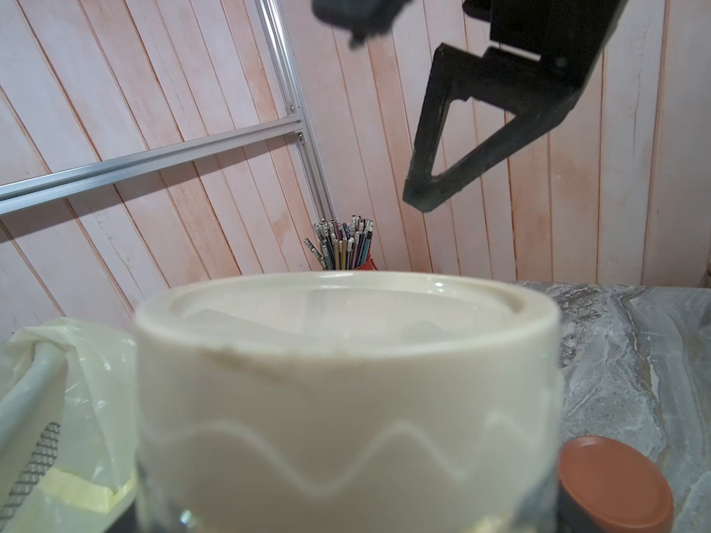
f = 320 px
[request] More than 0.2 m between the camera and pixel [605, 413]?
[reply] yes
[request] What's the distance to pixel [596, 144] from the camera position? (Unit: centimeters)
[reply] 52.3 cm
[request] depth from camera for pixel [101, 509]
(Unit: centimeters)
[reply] 11.9 cm
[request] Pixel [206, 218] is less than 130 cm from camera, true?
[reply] yes
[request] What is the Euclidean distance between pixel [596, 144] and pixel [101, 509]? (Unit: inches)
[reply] 26.9 in
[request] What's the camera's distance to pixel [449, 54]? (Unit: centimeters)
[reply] 14.7 cm
